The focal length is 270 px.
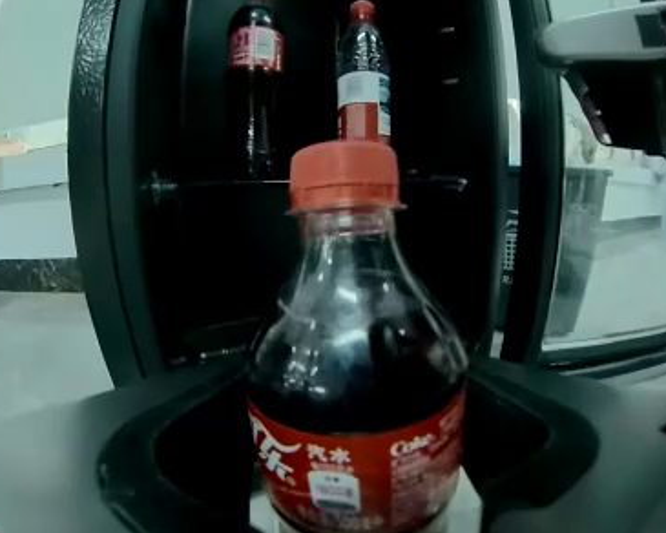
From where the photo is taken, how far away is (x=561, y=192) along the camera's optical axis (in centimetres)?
22.2

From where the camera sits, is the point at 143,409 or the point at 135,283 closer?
the point at 143,409

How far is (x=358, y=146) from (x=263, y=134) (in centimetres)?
21.2

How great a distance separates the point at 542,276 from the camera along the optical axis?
0.248 metres

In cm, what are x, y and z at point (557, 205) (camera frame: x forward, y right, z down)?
(22.5, 23.0, -5.5)

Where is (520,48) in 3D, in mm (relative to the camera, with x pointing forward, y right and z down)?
(192, 197, -222)

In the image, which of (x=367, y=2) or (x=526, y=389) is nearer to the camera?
(x=526, y=389)

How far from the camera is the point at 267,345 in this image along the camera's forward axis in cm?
10.3

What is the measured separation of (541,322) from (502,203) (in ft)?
0.481

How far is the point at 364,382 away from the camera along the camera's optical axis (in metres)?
0.085

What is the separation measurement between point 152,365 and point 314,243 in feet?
0.428

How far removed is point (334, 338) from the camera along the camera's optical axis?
8.7 centimetres

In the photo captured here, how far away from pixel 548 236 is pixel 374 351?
262mm

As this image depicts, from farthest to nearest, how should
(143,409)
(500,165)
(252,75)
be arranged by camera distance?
(500,165), (252,75), (143,409)

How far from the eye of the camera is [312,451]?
9.1 centimetres

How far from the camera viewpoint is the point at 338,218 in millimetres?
91

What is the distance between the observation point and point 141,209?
0.427ft

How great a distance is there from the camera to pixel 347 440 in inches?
3.42

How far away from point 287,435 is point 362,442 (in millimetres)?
27

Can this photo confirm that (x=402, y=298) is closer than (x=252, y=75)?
Yes

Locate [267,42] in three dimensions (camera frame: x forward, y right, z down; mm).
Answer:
(221, -72, -224)

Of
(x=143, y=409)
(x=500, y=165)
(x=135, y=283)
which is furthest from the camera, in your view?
(x=500, y=165)

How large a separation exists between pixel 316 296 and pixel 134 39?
15.2 cm
